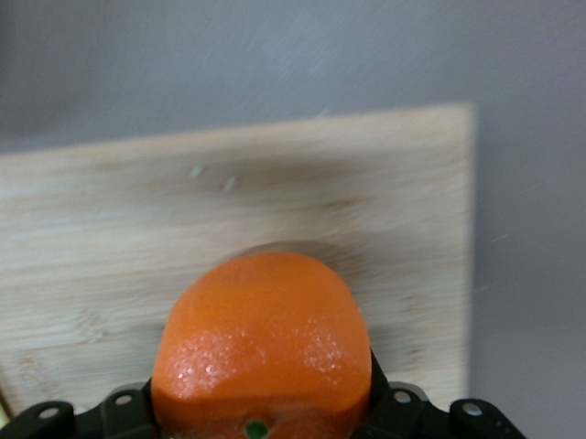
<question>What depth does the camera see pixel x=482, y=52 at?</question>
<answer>~5.8 inches</answer>
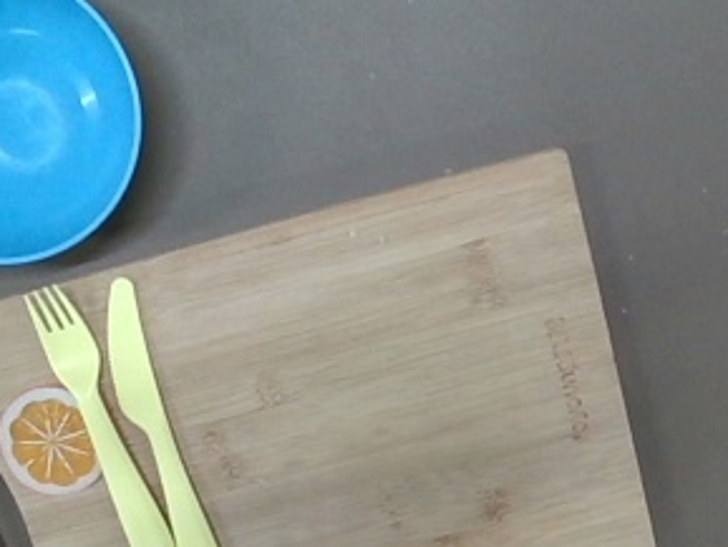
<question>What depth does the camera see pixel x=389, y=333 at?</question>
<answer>~19.8 inches</answer>
